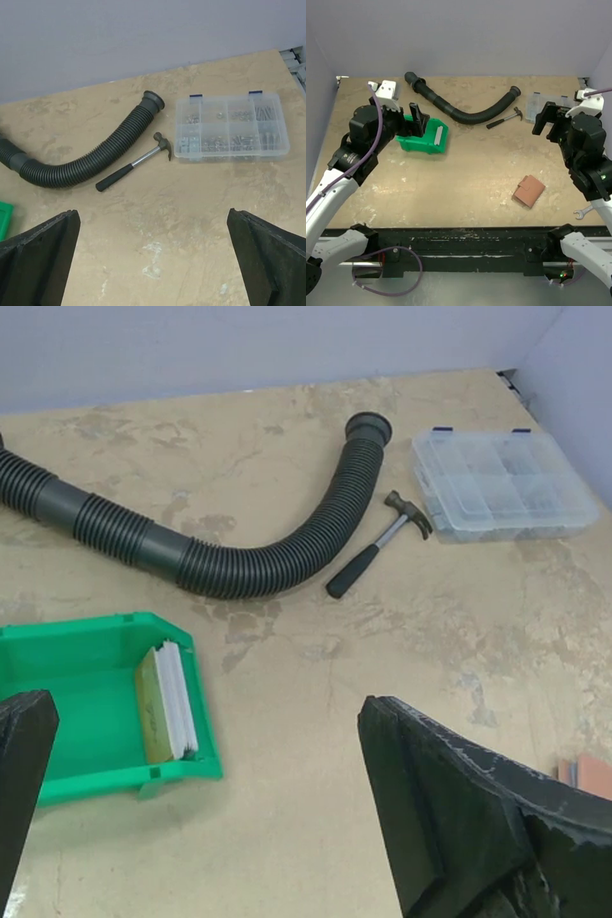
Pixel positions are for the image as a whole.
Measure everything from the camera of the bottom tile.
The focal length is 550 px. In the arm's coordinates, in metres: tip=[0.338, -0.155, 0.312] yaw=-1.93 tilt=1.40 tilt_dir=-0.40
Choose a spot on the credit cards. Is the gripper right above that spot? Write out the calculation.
Credit cards: pixel (169, 702)
Spot straight below the gripper: (142, 861)
Error right in the picture ≈ 0.008 m
Error up in the picture ≈ 0.099 m
Picture right, in the arm's axes = (cos(yaw), sin(yaw)) = (cos(-1.93), sin(-1.93)) = (-0.352, -0.936)
Picture up, in the arm's axes = (-sin(yaw), cos(yaw)) = (0.936, -0.352)
Move = error right · picture right + error up · picture up = 0.008 · (-0.352, -0.936) + 0.099 · (0.936, -0.352) = (0.090, -0.042) m
New position = tip + move = (0.338, -0.155) + (0.090, -0.042) = (0.428, -0.197) m
Distance to move = √(0.090² + (-0.042)²) = 0.099 m
Lined up (within 0.02 m)? 0.099 ≥ 0.02, so no
